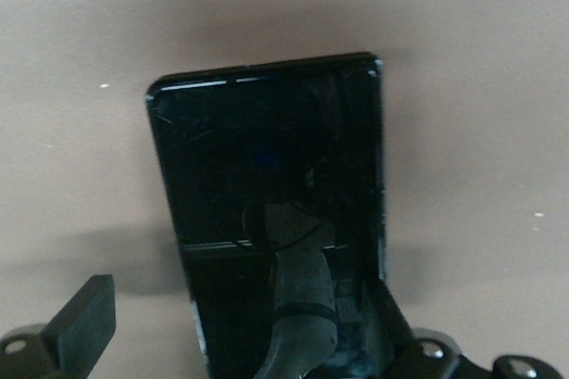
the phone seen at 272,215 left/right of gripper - Right.
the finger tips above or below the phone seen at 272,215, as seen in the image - Below.
